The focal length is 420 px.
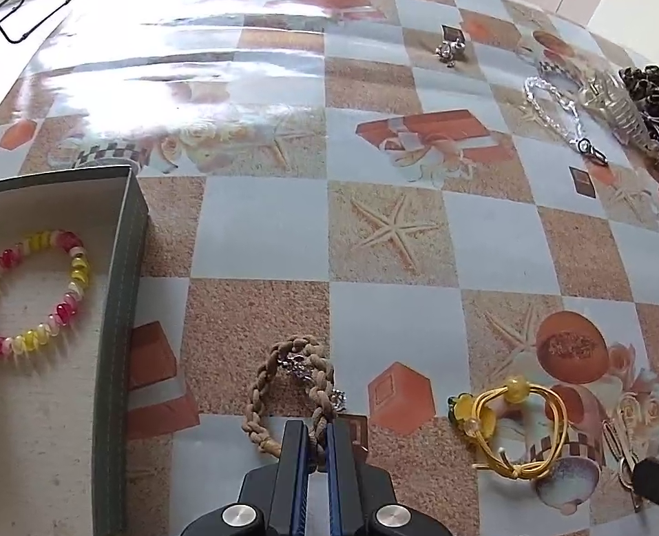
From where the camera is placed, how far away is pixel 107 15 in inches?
12.31

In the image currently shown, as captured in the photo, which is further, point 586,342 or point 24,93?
point 24,93

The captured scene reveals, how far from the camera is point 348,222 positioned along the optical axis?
0.221m

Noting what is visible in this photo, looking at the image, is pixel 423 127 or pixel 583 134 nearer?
pixel 423 127

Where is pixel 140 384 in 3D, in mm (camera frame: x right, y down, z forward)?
(-84, 50, 169)

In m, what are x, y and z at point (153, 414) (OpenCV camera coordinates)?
(-0.075, 0.061, 0.163)

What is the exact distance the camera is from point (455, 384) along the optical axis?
7.28 inches

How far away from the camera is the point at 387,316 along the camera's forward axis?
0.198 m

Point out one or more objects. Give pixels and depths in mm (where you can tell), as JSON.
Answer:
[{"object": "braided tan bracelet", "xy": [290, 397]}, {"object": "yellow cord bracelet", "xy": [514, 428]}, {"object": "grey tray", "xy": [125, 293], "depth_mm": 169}, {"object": "table", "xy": [507, 238], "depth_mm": 231}]

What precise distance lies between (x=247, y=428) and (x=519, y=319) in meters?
0.146

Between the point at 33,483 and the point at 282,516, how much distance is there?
0.139 metres

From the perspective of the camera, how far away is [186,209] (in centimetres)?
21.5

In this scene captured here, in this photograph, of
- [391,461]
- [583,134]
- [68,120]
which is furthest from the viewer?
[583,134]

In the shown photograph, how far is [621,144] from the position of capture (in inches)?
12.13

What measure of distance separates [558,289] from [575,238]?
0.155 feet

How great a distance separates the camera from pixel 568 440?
6.94 inches

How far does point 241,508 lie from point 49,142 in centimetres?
26.9

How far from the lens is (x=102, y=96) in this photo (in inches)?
10.09
